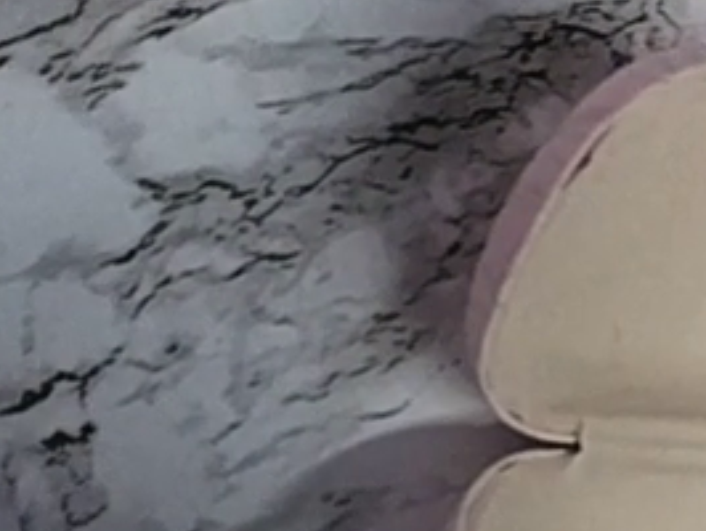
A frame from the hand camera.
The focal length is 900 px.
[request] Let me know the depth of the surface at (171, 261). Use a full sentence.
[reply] The camera sees the surface at (171, 261) at a depth of 12 centimeters.
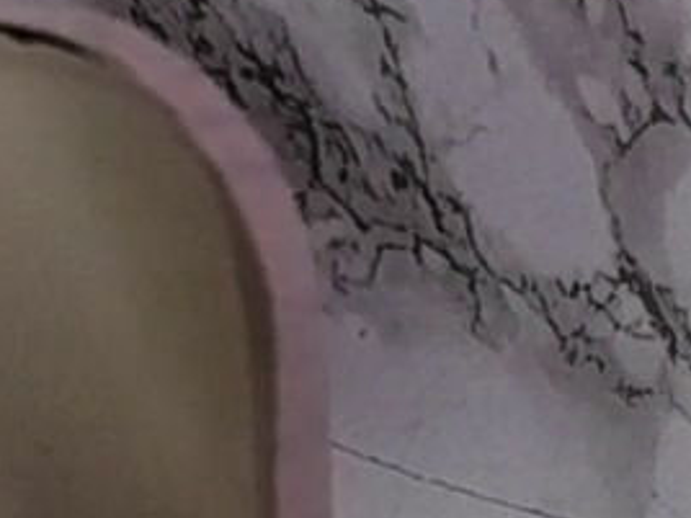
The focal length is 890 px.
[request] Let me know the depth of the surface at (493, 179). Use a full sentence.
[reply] The camera sees the surface at (493, 179) at a depth of 14 centimeters.
